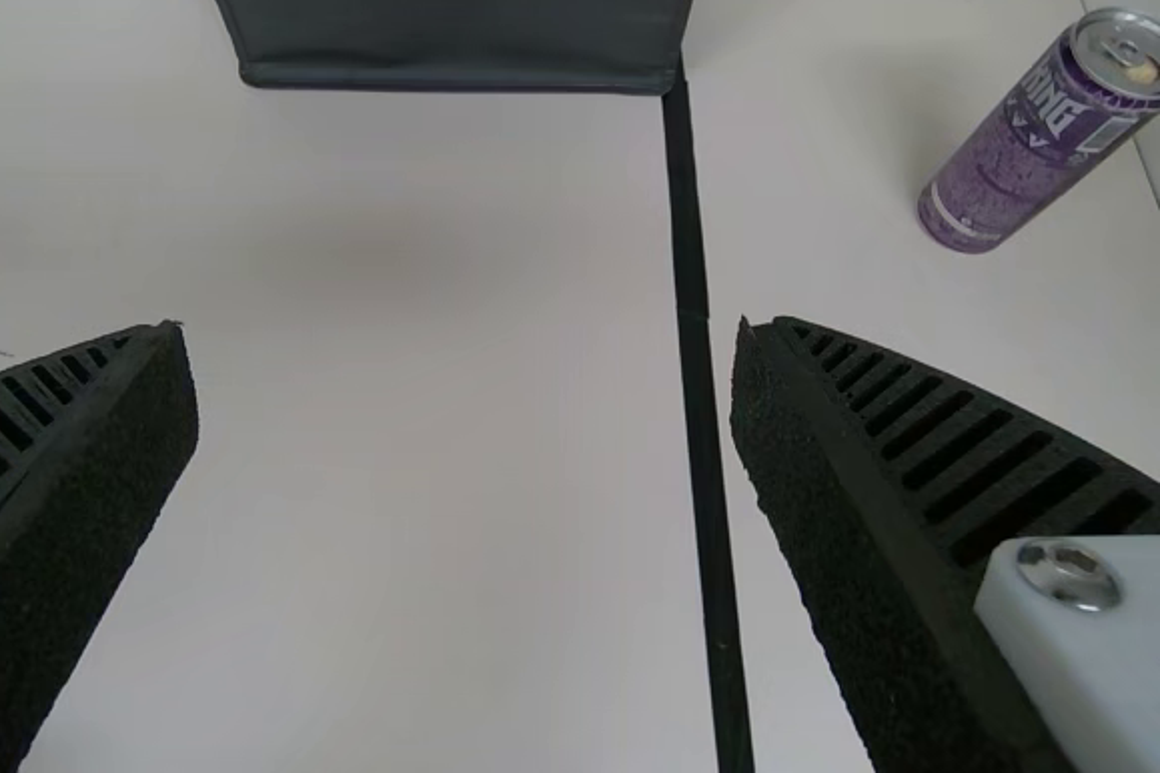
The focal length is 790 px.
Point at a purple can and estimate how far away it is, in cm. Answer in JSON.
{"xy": [1090, 91], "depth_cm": 36.3}
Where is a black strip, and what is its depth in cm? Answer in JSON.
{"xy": [682, 163], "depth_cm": 51.7}
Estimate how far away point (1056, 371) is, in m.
0.461
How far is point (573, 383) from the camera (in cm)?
45.3
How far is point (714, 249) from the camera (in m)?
0.491
